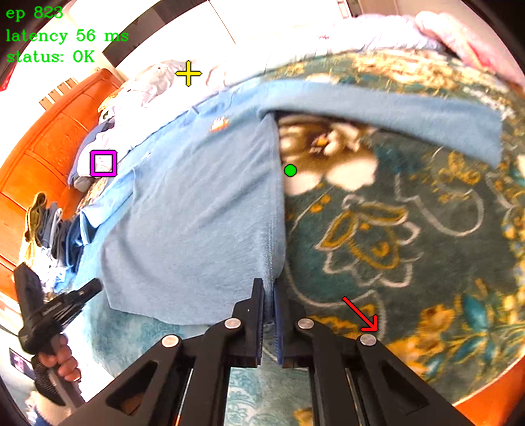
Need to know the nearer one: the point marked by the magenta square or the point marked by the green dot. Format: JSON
{"answer": "point marked by the green dot"}
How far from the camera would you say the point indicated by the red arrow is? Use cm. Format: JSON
{"answer_cm": 11.2}
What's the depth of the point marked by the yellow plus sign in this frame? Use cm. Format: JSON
{"answer_cm": 87.8}
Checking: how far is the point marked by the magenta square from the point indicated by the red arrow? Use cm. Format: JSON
{"answer_cm": 98.8}
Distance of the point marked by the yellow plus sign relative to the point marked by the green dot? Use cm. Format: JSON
{"answer_cm": 122.2}
